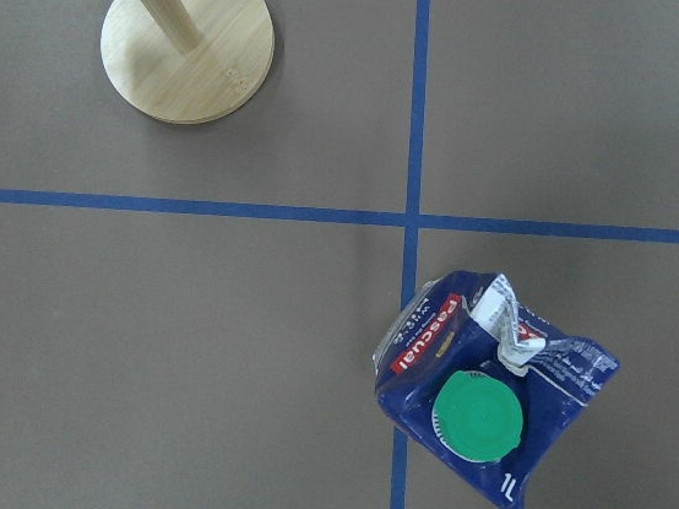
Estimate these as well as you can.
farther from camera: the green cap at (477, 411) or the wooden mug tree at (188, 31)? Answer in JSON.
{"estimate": "wooden mug tree"}
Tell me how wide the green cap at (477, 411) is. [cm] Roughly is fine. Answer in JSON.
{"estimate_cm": 3}
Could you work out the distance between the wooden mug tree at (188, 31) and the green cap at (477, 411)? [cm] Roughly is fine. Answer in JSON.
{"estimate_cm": 32}
